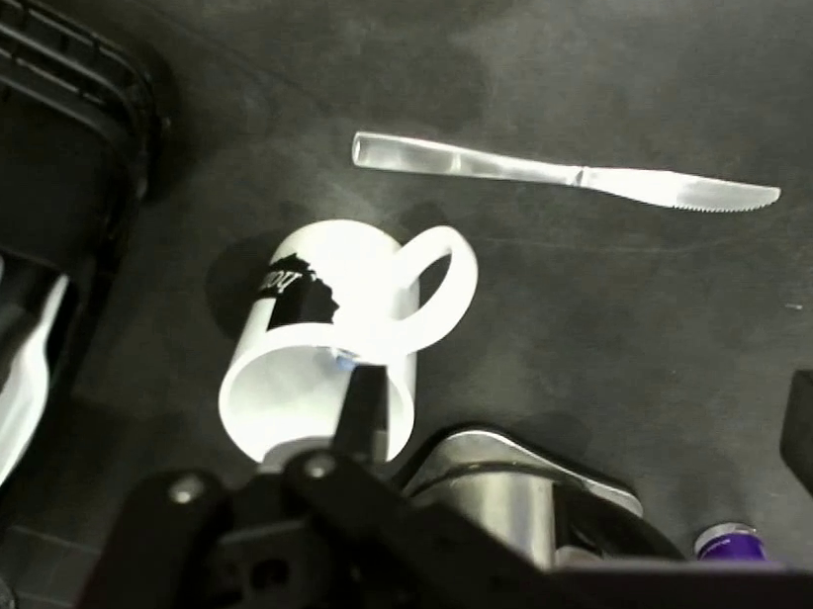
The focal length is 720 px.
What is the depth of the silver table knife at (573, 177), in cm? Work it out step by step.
Physical span ≈ 21.8 cm
Edges: (352, 148), (771, 203)
Span in the image = √((771 - 352)² + (203 - 148)²) = 423 px
Depth = focal length × physical span / span in the image = 720 × 21.8 / 423 = 37.1 cm
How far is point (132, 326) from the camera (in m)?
0.426
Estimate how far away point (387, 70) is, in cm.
34.0
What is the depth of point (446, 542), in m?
0.089
